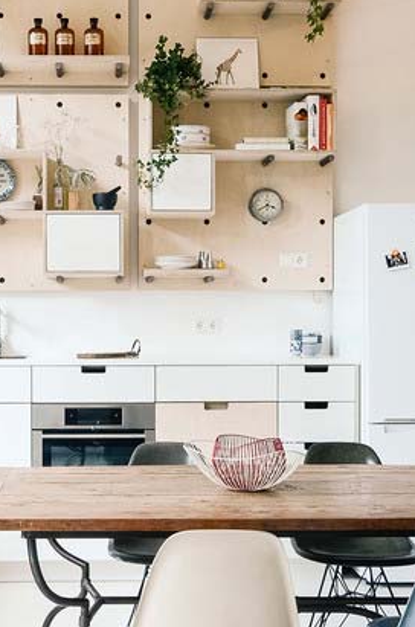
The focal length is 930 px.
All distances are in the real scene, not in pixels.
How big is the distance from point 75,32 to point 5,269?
1.28m

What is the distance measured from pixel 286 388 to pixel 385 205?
38.1 inches

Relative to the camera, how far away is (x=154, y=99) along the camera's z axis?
4649mm

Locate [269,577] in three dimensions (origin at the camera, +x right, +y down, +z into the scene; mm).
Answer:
(138, 602, 2130)

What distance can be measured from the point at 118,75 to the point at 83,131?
13.3 inches

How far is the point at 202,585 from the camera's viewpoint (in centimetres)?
210

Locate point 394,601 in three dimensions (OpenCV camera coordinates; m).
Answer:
(0.55, 0.86, 2.83)

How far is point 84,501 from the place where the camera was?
2.50 meters

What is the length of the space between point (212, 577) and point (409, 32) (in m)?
3.82

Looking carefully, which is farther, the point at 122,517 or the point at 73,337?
the point at 73,337

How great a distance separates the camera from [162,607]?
6.92 ft

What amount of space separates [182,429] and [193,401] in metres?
0.14

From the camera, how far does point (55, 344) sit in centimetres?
482

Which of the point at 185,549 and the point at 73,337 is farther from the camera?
the point at 73,337

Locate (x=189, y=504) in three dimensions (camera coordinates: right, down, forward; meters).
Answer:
(-0.05, 0.51, 2.51)

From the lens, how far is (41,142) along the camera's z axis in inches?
190

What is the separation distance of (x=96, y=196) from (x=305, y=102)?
3.74 feet

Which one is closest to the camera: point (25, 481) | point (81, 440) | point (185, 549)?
point (185, 549)

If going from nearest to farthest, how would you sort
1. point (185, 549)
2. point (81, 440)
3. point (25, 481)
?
point (185, 549) → point (25, 481) → point (81, 440)

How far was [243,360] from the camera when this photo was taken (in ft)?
14.5

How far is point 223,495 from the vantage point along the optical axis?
8.74ft

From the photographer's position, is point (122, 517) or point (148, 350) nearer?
point (122, 517)

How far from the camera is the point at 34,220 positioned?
15.8 ft
